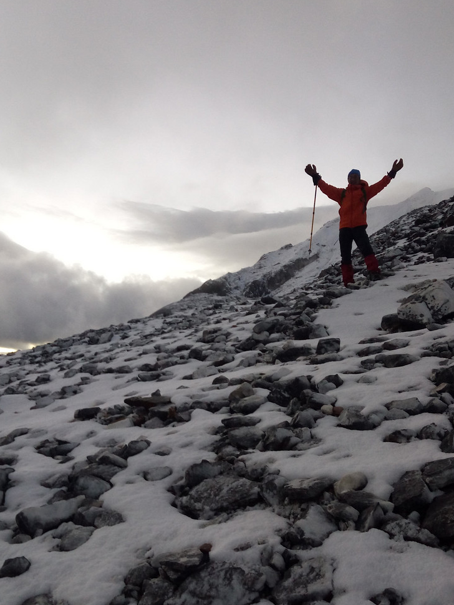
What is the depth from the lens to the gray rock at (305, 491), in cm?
326.0
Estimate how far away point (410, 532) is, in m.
2.752
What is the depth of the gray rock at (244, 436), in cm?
437.9
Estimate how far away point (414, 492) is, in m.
2.957
